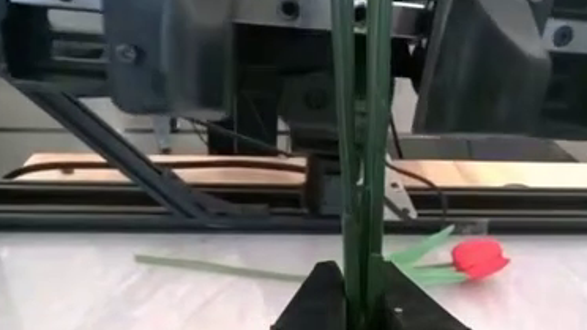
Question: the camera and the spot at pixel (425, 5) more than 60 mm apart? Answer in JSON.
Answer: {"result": true}

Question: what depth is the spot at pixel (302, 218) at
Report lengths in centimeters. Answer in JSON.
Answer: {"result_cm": 51}

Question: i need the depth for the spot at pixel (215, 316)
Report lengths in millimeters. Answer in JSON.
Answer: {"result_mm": 400}

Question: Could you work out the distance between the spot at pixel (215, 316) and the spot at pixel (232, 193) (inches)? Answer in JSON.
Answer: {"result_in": 7}

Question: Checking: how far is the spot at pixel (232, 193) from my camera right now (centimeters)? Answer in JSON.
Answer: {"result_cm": 54}

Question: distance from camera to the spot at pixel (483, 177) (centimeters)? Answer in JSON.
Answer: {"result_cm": 62}

